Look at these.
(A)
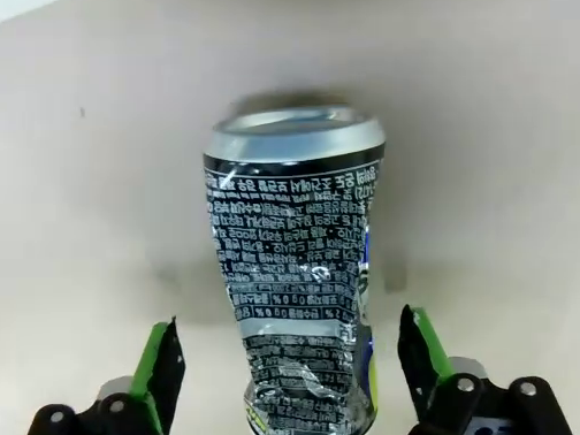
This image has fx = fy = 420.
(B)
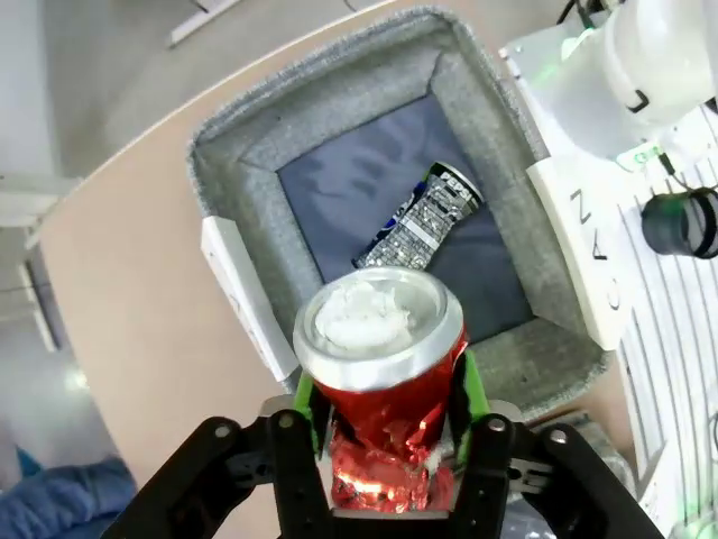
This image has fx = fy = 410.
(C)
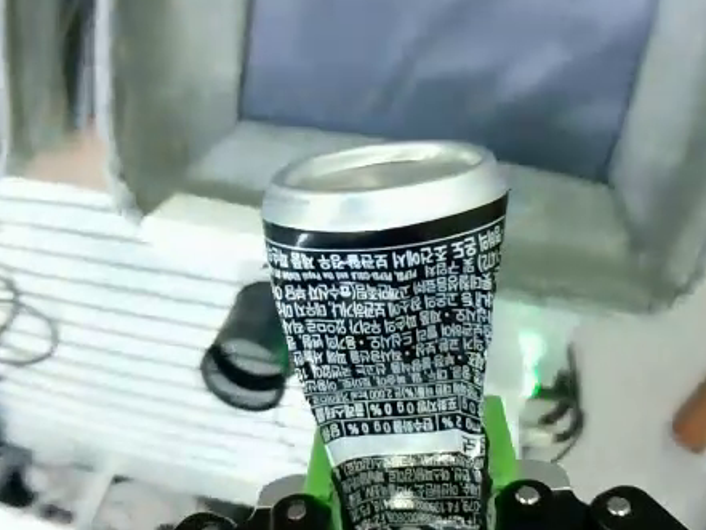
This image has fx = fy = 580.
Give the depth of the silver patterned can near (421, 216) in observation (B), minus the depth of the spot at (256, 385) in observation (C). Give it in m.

-0.21

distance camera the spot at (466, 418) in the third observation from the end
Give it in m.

0.08

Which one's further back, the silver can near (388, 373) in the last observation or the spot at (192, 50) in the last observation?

spot at (192, 50) in the last observation

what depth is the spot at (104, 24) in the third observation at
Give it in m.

0.22

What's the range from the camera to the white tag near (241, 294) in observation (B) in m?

0.27

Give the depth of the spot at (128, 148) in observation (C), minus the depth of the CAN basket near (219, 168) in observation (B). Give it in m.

-0.05

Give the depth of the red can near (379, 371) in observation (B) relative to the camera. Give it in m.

0.10

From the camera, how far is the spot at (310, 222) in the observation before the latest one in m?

0.36

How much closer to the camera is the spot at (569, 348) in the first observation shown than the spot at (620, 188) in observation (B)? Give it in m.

0.25

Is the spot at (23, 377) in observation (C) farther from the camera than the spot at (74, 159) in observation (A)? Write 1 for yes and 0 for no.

1

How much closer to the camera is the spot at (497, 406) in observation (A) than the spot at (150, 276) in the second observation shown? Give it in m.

0.32

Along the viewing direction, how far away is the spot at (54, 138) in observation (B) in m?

1.49

